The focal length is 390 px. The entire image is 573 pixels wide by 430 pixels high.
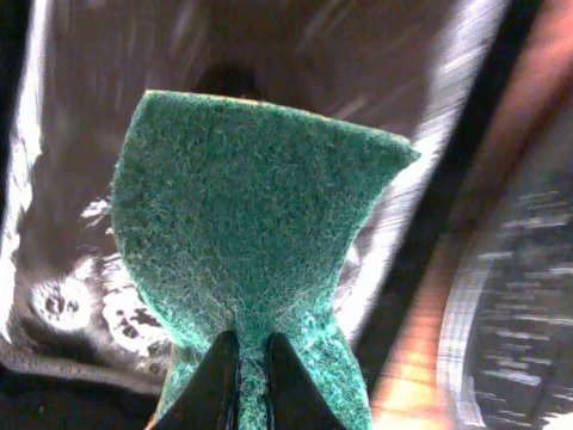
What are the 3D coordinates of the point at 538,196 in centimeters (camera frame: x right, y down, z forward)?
(12.2, -0.9, 19.9)

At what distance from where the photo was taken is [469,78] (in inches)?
7.10

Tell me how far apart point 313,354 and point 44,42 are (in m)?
0.15

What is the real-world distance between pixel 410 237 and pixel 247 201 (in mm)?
126

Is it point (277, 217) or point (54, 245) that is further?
point (54, 245)

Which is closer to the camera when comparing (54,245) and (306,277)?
(306,277)

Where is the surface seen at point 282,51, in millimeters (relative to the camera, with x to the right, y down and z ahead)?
(-2, -67, 161)

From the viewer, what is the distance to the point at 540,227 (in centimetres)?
20.5

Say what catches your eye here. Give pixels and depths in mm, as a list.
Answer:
- green-faced sponge (248, 227): 92 mm

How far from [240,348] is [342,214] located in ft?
0.13

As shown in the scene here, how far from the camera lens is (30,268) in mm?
166

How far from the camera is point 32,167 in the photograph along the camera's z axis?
0.15 m

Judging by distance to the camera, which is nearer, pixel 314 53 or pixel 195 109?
pixel 195 109

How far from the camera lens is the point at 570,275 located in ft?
0.71

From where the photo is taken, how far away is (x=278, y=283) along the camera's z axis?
9.5 centimetres

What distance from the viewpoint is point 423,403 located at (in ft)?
0.78

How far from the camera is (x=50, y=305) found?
6.79 inches

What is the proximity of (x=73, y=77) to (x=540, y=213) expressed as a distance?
0.22 metres
